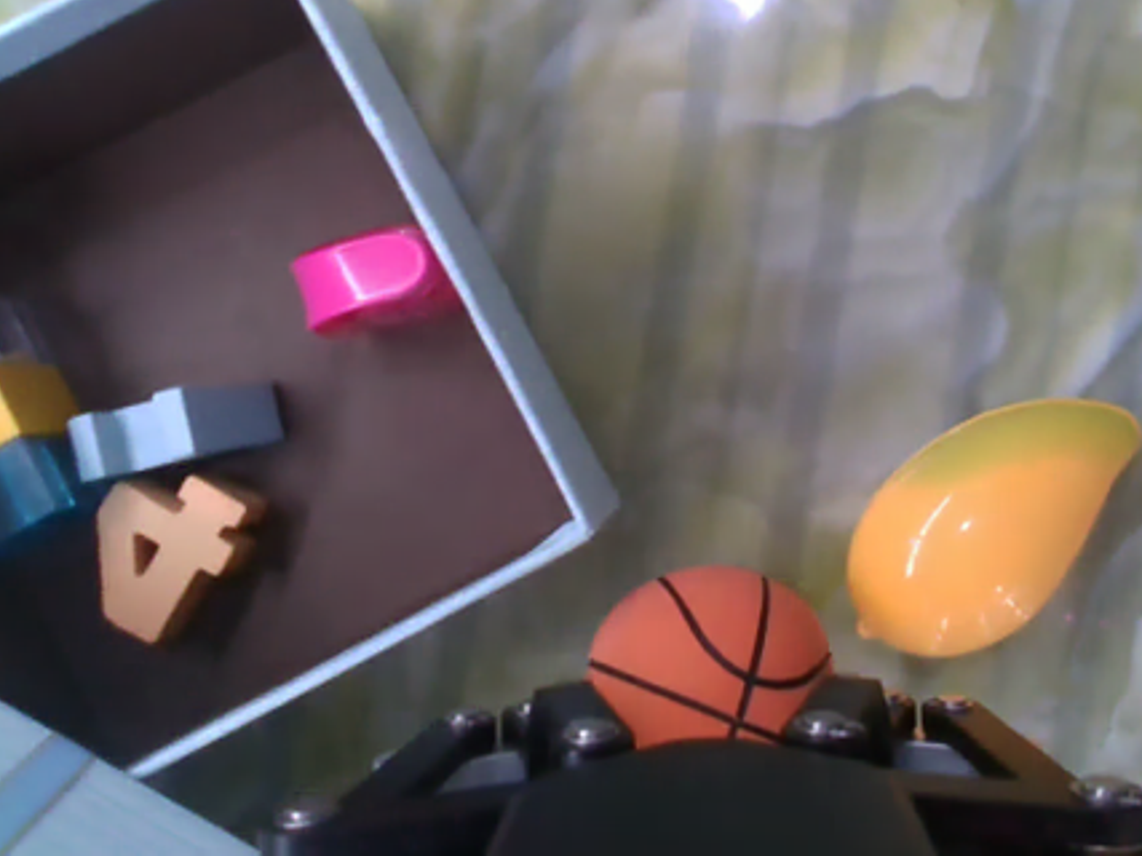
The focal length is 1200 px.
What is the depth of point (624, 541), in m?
0.313
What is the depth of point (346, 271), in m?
0.280
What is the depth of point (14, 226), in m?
0.311
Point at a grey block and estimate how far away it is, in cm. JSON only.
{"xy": [177, 429], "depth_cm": 27.9}
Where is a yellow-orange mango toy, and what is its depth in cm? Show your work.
Location: (985, 528)
Opposite edges: (905, 651), (1046, 399)
Size in the image = √((1046 − 905)² + (651 − 399)²) = 289 px
Physical size ≈ 6.9 cm
Distance = focal length × physical size / size in the image = 1200 × 6.9 / 289 = 28.7 cm
